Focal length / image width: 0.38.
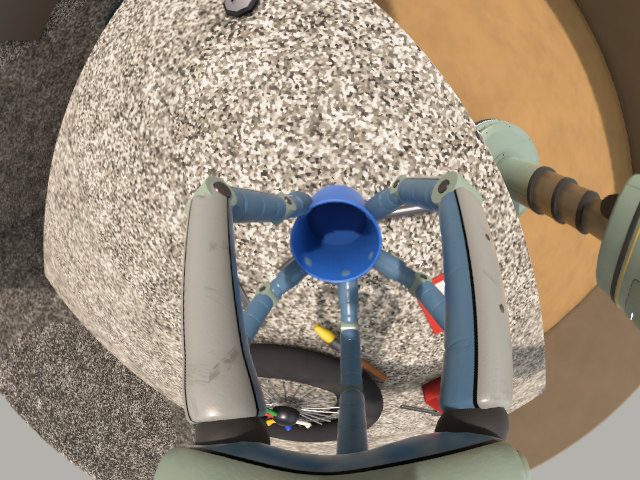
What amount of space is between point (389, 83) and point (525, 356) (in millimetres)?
722

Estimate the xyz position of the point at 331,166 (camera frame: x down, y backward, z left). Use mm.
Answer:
(-91, -291, -14)

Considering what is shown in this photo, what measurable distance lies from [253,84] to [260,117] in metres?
0.046

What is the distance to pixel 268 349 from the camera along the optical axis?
1.316 feet

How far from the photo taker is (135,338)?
1.686ft

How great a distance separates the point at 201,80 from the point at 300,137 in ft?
0.538

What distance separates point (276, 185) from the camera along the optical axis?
0.307 m

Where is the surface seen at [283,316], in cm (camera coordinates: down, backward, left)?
(13.3, -40.3, 6.3)

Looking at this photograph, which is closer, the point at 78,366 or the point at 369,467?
the point at 369,467

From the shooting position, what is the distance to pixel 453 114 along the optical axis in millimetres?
246

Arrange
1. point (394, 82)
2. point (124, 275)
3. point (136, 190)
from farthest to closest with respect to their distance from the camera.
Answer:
point (124, 275), point (136, 190), point (394, 82)

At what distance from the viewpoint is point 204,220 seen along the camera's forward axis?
0.062 meters

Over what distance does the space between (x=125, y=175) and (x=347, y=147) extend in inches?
14.52

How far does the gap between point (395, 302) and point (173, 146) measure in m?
0.420

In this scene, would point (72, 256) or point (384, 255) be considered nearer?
point (384, 255)

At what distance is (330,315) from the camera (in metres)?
0.394

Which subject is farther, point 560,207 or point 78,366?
point 78,366

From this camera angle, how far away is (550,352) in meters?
1.275

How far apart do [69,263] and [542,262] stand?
237.3cm

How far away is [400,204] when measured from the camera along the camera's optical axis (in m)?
0.126

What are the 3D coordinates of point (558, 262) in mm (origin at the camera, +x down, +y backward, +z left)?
(164, -1151, -1740)

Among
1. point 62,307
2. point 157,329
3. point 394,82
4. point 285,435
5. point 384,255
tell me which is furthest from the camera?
point 62,307

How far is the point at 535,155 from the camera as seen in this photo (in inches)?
26.86
